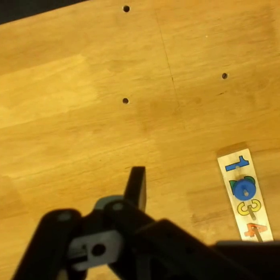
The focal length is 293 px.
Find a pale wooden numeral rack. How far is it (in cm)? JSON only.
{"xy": [242, 220], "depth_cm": 52.3}
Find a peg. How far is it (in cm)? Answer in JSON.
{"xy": [245, 193], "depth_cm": 49.5}
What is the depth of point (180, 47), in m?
0.442
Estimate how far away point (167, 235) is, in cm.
9.0
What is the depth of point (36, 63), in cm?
44.8
